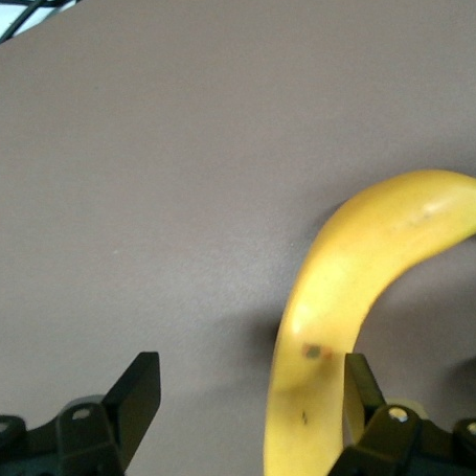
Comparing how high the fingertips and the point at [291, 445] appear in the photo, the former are higher.
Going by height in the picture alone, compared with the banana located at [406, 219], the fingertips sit lower.
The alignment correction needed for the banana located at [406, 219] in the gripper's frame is 6.1 cm to the right and 6.7 cm up.
